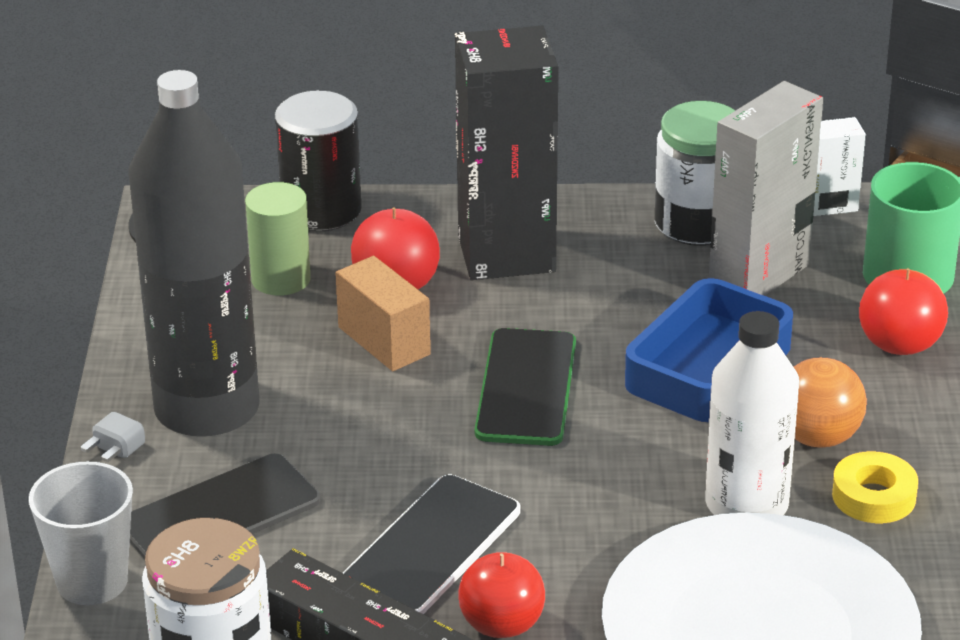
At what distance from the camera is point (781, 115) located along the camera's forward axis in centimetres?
212.8

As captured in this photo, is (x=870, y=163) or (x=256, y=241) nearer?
(x=256, y=241)

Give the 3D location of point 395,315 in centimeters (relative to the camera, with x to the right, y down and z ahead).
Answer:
(-7.0, -0.4, 210.1)

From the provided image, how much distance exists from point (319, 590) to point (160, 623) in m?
0.135

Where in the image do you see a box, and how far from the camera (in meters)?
(765, 189), 2.142 meters

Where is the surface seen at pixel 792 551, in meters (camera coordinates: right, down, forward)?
(0.239, 0.177, 1.927)

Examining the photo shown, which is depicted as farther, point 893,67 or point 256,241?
point 893,67

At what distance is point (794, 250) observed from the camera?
222.3 centimetres

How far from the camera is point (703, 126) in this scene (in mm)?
2236

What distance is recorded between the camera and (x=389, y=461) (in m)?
2.035

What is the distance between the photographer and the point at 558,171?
412.4cm

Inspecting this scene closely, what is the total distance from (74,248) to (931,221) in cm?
206.5

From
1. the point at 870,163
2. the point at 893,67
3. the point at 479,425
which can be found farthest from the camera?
the point at 870,163

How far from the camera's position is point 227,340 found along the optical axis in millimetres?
2017

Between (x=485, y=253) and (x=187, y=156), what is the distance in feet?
1.259

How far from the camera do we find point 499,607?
6.003 feet

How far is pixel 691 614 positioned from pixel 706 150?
0.503m

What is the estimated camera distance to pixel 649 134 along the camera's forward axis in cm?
421.5

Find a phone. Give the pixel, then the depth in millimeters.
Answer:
(526,387), 2099 millimeters
